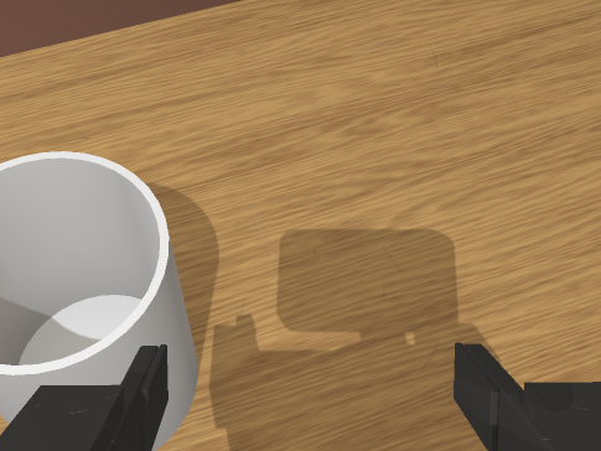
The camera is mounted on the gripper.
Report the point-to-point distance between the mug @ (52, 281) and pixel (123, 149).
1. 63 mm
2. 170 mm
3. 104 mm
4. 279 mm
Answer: 3
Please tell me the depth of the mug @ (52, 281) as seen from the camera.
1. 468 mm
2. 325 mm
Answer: 2
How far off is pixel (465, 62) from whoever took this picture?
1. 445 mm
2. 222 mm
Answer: 1
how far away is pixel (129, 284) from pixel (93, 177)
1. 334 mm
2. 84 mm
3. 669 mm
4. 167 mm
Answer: 2
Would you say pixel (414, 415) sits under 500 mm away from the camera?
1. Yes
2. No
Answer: 1
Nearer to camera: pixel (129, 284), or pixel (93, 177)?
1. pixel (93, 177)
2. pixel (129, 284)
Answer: 1
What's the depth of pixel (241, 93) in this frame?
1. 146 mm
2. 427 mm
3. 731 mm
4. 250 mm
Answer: 2
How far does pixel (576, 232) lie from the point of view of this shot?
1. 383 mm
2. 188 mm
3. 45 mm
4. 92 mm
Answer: 1
